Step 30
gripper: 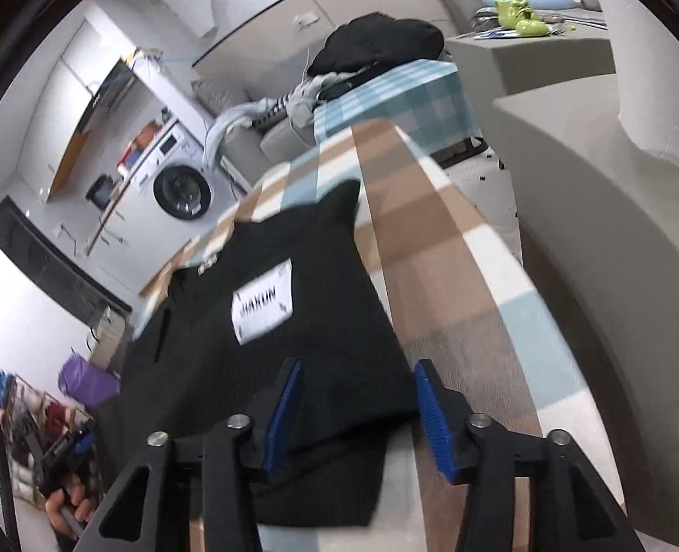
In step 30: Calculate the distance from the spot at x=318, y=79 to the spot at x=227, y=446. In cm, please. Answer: 185.7 cm
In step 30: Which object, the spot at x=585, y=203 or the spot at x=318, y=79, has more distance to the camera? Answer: the spot at x=318, y=79
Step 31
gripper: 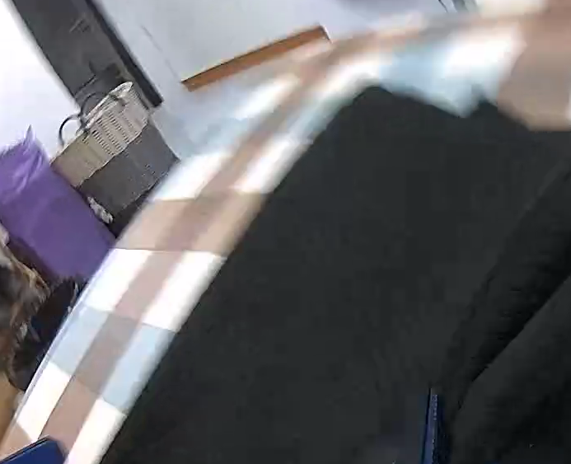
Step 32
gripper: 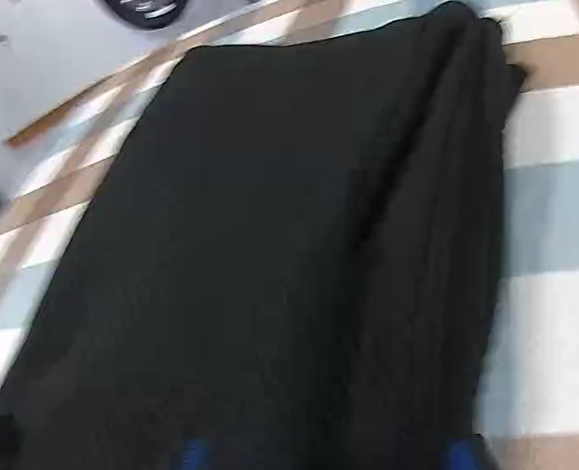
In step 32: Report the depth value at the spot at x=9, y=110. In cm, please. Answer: 291.5 cm
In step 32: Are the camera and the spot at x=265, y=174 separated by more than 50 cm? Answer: no
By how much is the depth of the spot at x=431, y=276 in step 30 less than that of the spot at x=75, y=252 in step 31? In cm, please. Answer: 149.7 cm
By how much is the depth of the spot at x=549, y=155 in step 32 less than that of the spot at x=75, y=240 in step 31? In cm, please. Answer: 149.1 cm
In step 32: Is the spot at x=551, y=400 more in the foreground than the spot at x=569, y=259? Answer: yes
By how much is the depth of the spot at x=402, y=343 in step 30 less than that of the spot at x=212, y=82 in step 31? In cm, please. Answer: 307.3 cm
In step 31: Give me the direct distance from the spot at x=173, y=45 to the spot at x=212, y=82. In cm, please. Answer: 38.5 cm
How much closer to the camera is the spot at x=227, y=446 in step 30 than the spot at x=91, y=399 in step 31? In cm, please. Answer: 25.3 cm
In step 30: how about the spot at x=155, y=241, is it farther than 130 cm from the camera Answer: yes
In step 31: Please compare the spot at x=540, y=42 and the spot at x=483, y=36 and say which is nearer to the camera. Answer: the spot at x=540, y=42
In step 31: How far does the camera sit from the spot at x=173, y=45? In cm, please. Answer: 316.0 cm
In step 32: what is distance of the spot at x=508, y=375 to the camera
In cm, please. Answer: 14.6 cm
